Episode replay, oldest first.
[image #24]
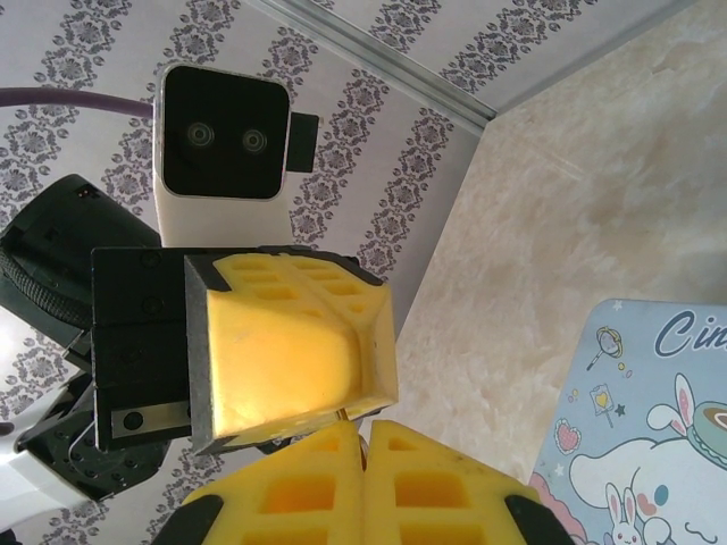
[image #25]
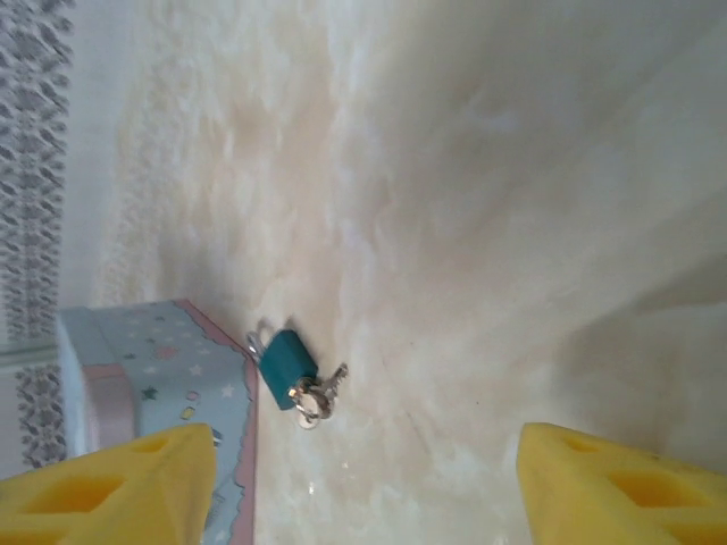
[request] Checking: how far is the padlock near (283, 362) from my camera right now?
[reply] 0.187 m.
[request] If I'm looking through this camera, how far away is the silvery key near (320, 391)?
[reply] 0.179 m.
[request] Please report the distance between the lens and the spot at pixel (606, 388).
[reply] 0.093 m.
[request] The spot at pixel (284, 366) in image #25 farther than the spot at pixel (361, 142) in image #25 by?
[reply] 0.037 m.
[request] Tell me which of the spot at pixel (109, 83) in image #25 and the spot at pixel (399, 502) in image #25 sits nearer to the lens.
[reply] The spot at pixel (399, 502) in image #25.
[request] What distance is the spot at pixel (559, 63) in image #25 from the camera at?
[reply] 0.095 m.
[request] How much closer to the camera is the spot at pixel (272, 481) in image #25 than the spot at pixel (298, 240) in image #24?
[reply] 0.513 m.
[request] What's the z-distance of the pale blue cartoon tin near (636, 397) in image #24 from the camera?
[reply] 0.205 m.
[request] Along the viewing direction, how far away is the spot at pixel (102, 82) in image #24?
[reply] 0.651 m.
